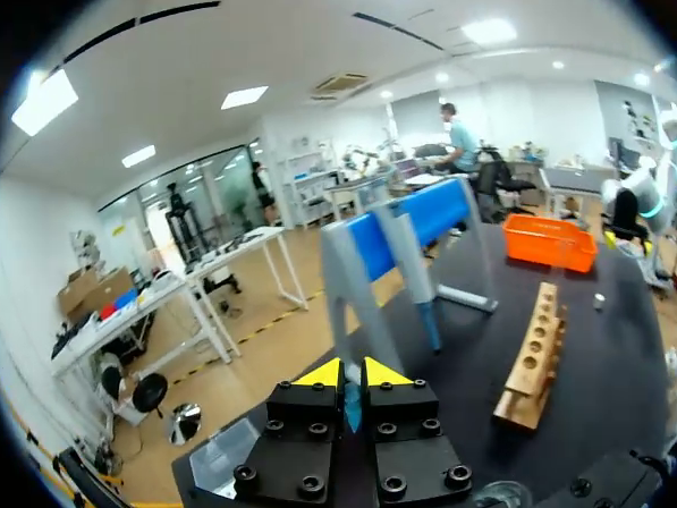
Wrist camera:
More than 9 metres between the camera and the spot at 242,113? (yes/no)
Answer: no
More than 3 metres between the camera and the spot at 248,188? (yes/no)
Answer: yes
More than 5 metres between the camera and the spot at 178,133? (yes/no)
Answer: no
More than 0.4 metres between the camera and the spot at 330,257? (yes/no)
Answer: no
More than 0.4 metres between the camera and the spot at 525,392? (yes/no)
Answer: no
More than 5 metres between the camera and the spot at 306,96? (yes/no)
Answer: no
